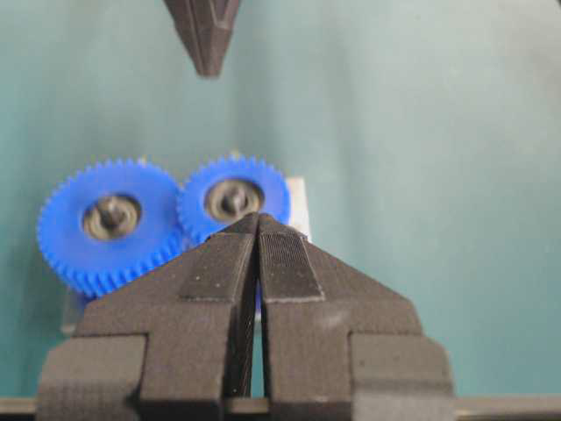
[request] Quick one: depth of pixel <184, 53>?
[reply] 47.7 centimeters
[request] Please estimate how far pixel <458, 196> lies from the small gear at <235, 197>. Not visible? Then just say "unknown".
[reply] 17.6 centimeters
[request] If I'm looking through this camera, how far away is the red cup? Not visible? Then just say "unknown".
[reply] unknown
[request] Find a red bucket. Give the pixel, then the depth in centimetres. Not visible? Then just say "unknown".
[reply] unknown
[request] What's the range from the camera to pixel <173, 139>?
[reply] 42.0 centimeters
